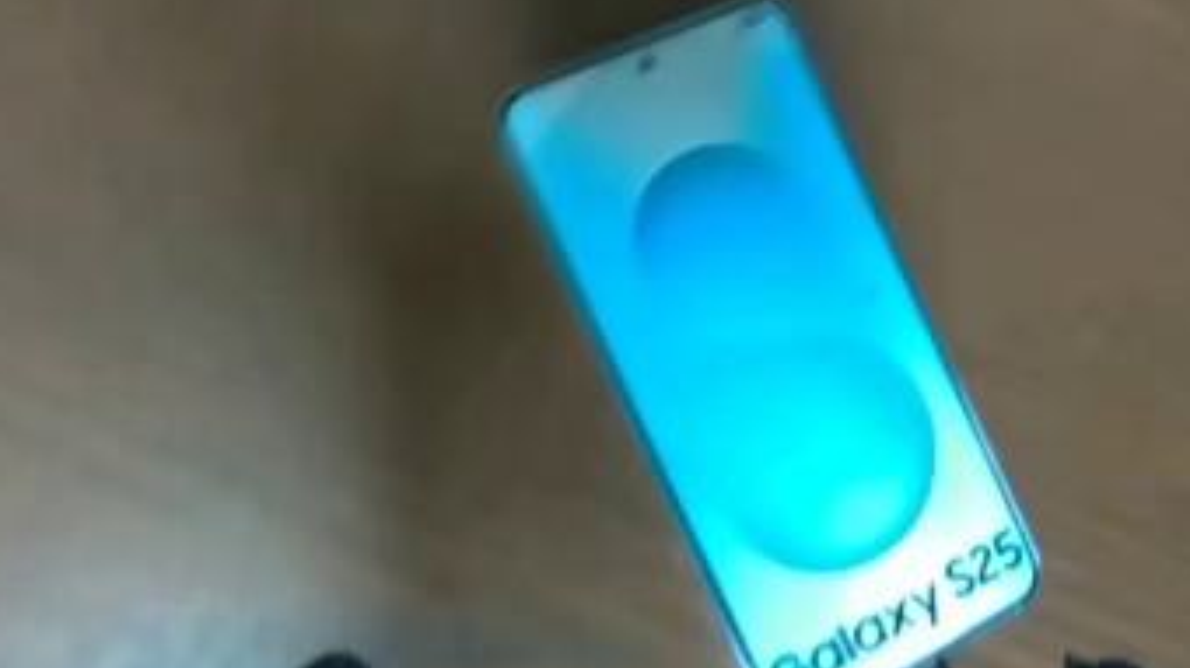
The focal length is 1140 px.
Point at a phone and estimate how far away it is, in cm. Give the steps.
Pixel: (803, 414)
Endpoints: (627, 42), (913, 661)
Span in pixels = sqrt((913 - 627)**2 + (661 - 42)**2) = 682 px
True span ~ 14.3 cm
Depth = focal length * true span / span in pixels = 1140 * 14.3 / 682 = 23.9 cm
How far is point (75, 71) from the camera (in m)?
0.214
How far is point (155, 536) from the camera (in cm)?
21.0
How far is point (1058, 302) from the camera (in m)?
0.270
